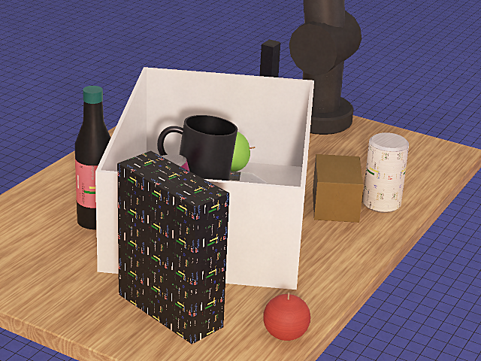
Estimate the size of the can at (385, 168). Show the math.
Physical size ≈ 13.4 cm
Endpoints: (381, 212), (390, 133)
Apparent size = √((390 - 381)² + (212 - 133)²) = 80 px
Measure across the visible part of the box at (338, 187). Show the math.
Physical size ≈ 8.3 cm
Endpoints: (312, 186), (362, 189)
Apparent size = √((362 - 312)² + (189 - 186)²) = 50 px
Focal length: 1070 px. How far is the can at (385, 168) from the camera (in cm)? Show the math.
Depth = focal length × physical size / apparent size = 1070 × 13.4 / 80 = 179.2 cm
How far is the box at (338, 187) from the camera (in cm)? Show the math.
Depth = focal length × physical size / apparent size = 1070 × 8.3 / 50 = 177.6 cm
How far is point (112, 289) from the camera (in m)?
1.577
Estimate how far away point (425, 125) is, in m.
3.772
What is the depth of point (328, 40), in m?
1.981
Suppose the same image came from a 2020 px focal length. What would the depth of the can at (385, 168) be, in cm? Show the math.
Depth = focal length × physical size / apparent size = 2020 × 13.4 / 80 = 338.4 cm
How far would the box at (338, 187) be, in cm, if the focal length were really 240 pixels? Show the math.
Depth = focal length × physical size / apparent size = 240 × 8.3 / 50 = 39.8 cm
